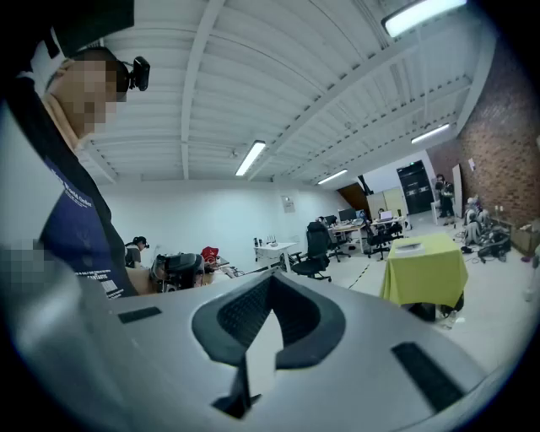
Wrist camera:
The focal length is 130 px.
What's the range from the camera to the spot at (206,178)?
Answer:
~10.7 feet.
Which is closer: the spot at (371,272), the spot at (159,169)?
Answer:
The spot at (371,272).
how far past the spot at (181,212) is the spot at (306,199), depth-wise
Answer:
~6.8 feet.
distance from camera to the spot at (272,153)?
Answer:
~8.8 feet.
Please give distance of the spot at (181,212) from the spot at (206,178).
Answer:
~3.7 feet.
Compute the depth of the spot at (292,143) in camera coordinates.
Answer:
~8.9 feet.
